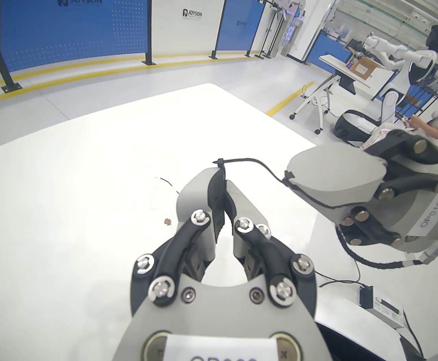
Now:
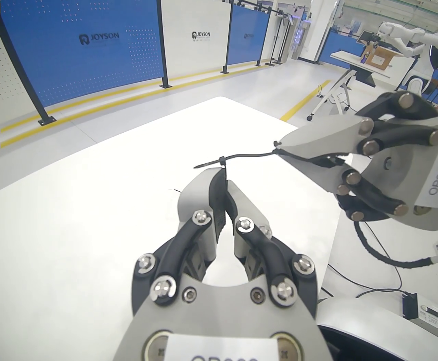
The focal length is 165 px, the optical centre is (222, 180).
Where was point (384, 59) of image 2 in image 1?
[367, 69]
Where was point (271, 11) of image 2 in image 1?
[267, 2]
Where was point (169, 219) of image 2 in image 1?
[154, 209]
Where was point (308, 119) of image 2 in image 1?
[291, 117]
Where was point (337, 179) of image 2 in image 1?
moved
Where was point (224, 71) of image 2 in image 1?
[213, 57]
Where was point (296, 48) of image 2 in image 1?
[286, 44]
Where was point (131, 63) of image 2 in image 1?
[112, 33]
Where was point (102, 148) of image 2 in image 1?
[79, 126]
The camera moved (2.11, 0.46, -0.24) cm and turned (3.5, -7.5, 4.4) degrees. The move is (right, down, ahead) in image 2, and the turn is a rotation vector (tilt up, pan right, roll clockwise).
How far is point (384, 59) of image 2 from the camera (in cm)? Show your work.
Match in image 1: (367, 69)
Lens distortion: too large to triangulate
Depth by eye: about 148.2 cm
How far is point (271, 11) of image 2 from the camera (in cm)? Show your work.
Match in image 1: (267, 2)
Lens distortion: too large to triangulate
Depth by eye: about 315.4 cm
